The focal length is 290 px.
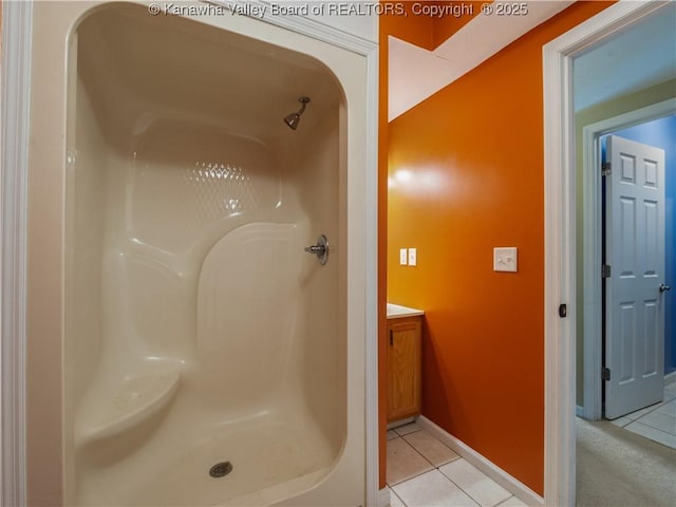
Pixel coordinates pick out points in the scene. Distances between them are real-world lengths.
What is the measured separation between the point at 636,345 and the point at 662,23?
2.03 m

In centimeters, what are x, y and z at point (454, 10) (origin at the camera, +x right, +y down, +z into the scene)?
(56, -117, 140)

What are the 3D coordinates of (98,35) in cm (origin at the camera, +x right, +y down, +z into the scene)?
(-87, -79, 106)

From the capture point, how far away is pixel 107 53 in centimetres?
116

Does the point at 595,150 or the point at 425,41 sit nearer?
the point at 425,41

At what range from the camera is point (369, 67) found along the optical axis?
4.09 feet

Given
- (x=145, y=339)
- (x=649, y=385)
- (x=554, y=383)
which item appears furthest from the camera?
(x=649, y=385)

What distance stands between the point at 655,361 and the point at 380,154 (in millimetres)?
2745

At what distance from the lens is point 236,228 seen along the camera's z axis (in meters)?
1.70

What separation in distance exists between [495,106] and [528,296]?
0.98m

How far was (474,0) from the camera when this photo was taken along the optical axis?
51.6 inches

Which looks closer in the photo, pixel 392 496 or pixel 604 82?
pixel 392 496

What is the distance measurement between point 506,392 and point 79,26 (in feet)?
7.27

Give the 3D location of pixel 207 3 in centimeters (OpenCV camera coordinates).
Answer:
(-44, -83, 97)

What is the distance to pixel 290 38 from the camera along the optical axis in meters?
1.10

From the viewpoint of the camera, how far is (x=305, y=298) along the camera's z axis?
1.74 meters

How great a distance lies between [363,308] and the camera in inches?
48.1

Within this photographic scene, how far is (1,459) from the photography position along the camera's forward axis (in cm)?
74

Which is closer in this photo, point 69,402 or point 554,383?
point 69,402

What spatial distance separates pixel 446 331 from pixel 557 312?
666mm

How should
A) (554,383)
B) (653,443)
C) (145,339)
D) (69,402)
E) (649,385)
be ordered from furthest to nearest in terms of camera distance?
1. (649,385)
2. (653,443)
3. (145,339)
4. (554,383)
5. (69,402)

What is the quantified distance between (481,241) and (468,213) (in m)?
0.18

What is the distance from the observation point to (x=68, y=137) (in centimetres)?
83
